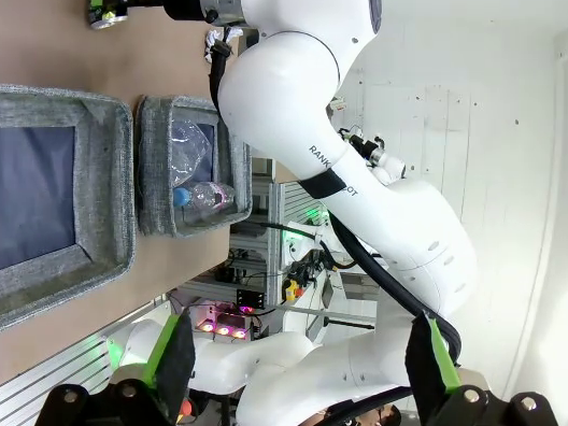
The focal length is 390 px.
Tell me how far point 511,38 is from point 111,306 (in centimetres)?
362.3

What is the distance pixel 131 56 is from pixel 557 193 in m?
3.336

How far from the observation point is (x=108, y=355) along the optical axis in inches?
28.82

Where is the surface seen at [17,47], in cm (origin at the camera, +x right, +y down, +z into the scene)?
(-30.0, -19.1, 34.3)

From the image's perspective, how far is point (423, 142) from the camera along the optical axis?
3214mm

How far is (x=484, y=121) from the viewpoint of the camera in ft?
9.848

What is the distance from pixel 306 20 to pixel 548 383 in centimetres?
308.5

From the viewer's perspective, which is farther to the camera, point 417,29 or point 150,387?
point 417,29

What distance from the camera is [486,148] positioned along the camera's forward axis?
3.016 meters

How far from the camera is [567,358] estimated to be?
206.5 cm

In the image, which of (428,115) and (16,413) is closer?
(16,413)

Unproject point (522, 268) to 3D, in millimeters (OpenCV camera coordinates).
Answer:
(2080, 465, 2956)

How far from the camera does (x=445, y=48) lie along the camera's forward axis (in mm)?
3039

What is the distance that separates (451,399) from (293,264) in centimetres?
187.5

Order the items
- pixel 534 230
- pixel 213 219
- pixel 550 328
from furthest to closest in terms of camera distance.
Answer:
pixel 534 230 > pixel 550 328 > pixel 213 219

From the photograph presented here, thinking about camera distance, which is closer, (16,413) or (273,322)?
(16,413)

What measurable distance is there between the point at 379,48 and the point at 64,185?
335.8 centimetres

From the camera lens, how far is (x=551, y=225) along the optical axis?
2773 mm

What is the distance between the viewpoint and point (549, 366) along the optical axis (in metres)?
2.314

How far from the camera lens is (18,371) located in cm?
37.4

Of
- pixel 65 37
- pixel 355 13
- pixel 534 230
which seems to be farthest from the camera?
pixel 534 230

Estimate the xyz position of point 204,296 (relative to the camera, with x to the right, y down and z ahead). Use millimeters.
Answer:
(-412, 432, 1977)

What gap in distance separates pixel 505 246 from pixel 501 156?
0.777 m
